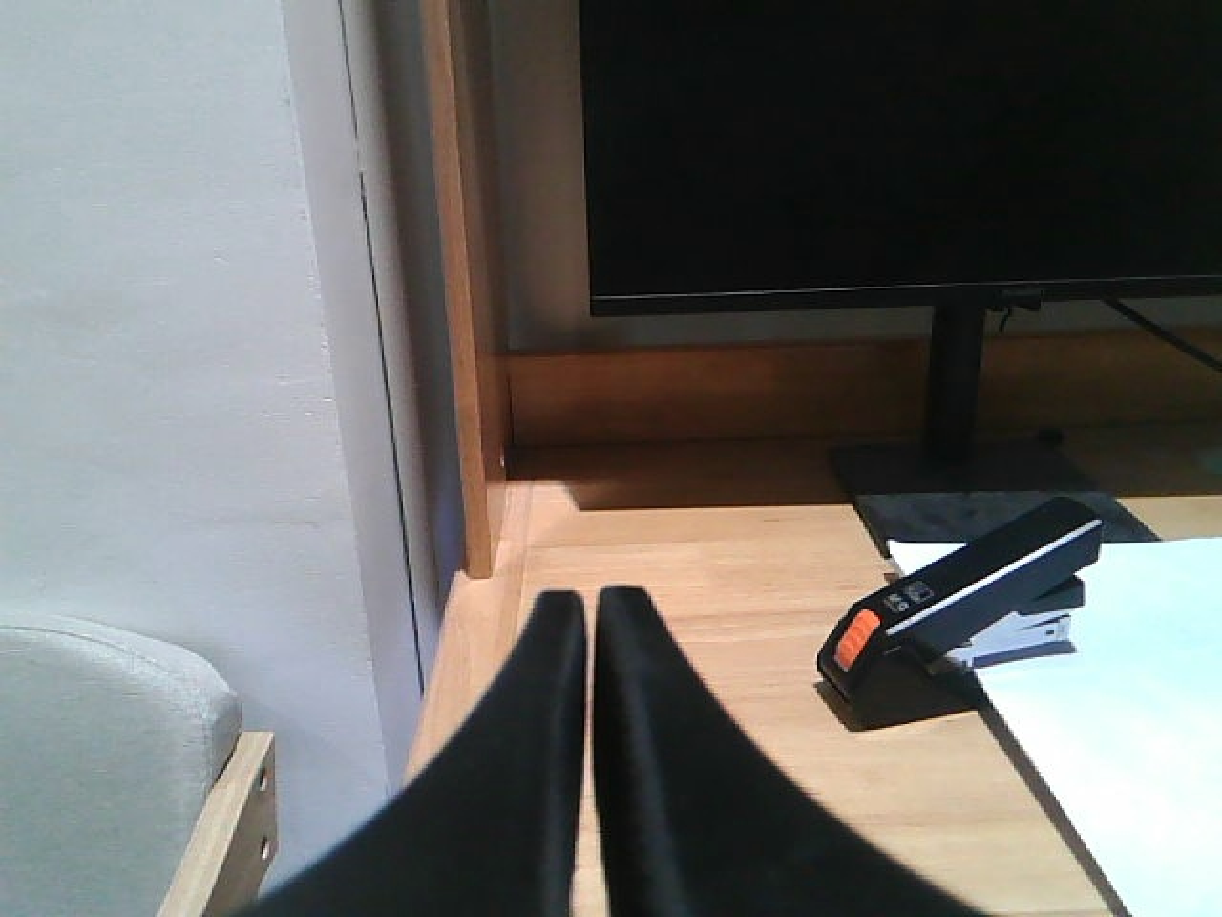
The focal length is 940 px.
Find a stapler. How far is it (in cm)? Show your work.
Position in the image: (902, 658)
Opposite edges: (839, 693), (1097, 559)
Size in pixels = √((1097 − 839)² + (693 − 559)²) = 291 px
Real size ≈ 14.1 cm
Depth = focal length × real size / size in pixels = 940 × 14.1 / 291 = 45.5 cm
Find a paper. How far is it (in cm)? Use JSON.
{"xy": [1117, 717], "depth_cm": 43.5}
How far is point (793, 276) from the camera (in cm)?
57.3
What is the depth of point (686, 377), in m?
0.772
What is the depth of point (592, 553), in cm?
61.8
